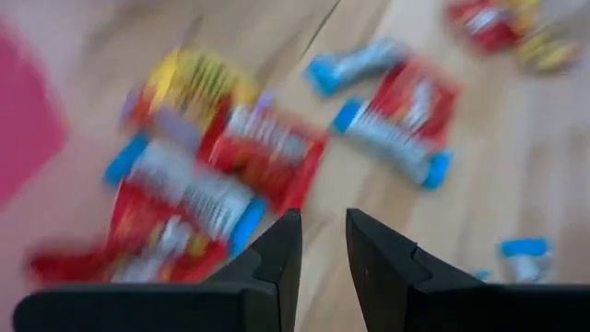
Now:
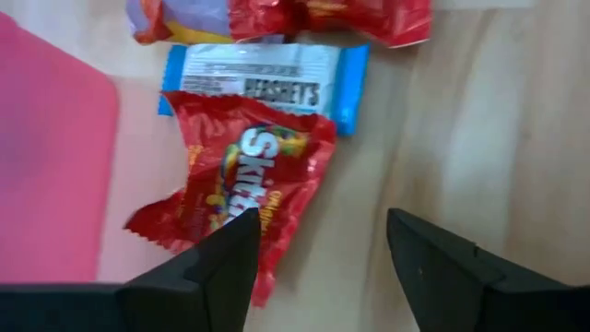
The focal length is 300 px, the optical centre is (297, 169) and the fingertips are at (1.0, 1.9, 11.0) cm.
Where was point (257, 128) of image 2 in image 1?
[181, 221]
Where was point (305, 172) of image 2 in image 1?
[198, 266]
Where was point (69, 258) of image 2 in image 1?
out of view
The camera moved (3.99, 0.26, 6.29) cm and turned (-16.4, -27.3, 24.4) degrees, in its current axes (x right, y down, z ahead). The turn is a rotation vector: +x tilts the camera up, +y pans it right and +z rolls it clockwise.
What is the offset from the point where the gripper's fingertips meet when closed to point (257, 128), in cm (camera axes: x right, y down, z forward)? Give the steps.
Same point in image 1: (181, 221)
Lens distortion: small
Corrected for the turn = (181, 221) rotated by (16.4, 27.3, -24.4) degrees = (338, 146)
Parallax in x = 338 - 257 = 81 px
Pixels from centre = 338 - 297 = 41 px
Depth = (focal length × move right - pixels from centre × move ahead) / parallax = (300 × 3.99 - 41 × 6.29) / 81 = (1197 - 257.89) / 81 = 939.11 / 81 = 11.6 cm
Right of the camera = (x - centre x) × depth / focal length = (257 - 297) × 11.6 / 300 = -1.5 cm
Down from the camera = (y - centre y) × depth / focal length = (128 - 169) × 11.6 / 300 = -1.6 cm
From the fingertips = (right, down, depth) - fingertips = (-1.5, -1.6, 11.6) - (1.0, 1.9, 11.0) = (-2.5, -3.5, 0.6) cm
Between the fingers? no
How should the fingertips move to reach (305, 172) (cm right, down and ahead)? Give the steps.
Same point in image 1: (198, 266)
Lens distortion: small
Corrected for the turn = (198, 266) rotated by (16.4, 27.3, -24.4) degrees = (371, 177)
Parallax in x = 371 - 305 = 66 px
Pixels from centre = 371 - 297 = 74 px
Depth = (focal length × move right - pixels from centre × move ahead) / parallax = (300 × 3.99 - 74 × 6.29) / 66 = (1197 - 465.46) / 66 = 731.54 / 66 = 11.1 cm
Right of the camera = (x - centre x) × depth / focal length = (305 - 297) × 11.1 / 300 = 0.3 cm
Down from the camera = (y - centre y) × depth / focal length = (172 - 169) × 11.1 / 300 = 0.1 cm
From the fingertips = (right, down, depth) - fingertips = (0.3, 0.1, 11.1) - (1.0, 1.9, 11.0) = (-0.7, -1.8, 0.1) cm
Between the fingers? maybe
